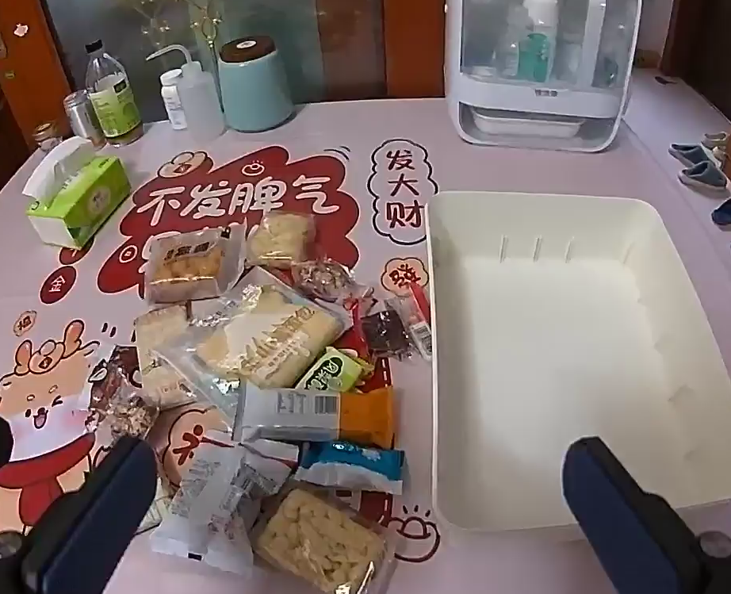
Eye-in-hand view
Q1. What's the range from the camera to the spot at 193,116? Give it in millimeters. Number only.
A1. 703

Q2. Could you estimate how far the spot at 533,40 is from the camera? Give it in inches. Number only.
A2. 21.8

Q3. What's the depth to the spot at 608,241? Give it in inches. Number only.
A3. 18.8

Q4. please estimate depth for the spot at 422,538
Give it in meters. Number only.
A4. 0.334

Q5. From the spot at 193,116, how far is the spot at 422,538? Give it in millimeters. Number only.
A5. 676

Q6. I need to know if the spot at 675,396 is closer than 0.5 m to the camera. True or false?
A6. true

